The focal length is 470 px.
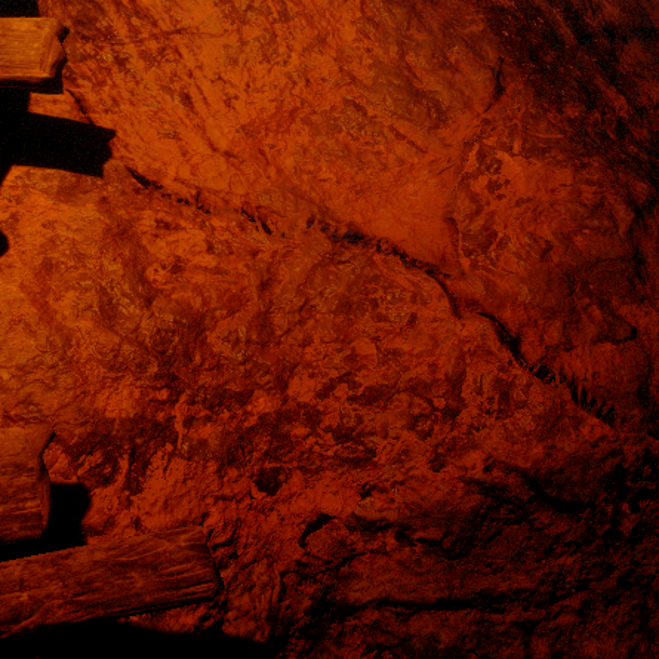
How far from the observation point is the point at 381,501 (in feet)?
5.52

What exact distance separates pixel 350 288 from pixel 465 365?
536mm

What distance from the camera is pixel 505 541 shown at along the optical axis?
1.65 meters

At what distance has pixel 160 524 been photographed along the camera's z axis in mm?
1474

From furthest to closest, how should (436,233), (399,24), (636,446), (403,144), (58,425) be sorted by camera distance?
(399,24), (403,144), (436,233), (636,446), (58,425)

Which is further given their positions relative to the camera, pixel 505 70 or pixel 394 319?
pixel 505 70

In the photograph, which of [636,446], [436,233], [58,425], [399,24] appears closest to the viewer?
[58,425]

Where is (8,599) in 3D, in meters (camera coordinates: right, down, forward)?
(-0.68, 0.57, 1.13)

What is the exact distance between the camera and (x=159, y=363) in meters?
1.60

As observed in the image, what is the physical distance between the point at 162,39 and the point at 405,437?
2099 mm

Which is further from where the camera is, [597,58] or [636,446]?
[597,58]

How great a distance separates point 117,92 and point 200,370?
1.32m

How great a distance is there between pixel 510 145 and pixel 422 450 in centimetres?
142

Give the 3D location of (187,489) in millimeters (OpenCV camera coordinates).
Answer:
(-426, 482, 1535)

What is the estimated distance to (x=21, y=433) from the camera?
1.21 meters

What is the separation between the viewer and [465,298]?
1.78 metres

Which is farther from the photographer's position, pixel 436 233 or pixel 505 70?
pixel 505 70

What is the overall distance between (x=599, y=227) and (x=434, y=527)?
1.41 metres

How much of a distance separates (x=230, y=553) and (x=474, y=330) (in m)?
1.10

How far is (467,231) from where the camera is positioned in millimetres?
1912

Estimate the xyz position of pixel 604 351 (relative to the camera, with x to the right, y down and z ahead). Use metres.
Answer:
(1.05, 0.08, 1.73)

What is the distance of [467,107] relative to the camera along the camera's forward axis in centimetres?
217

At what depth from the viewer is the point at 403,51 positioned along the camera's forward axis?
2.29 meters
